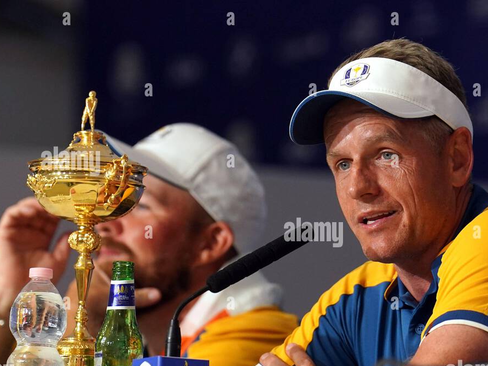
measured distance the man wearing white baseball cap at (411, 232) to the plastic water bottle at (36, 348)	1.6 feet.
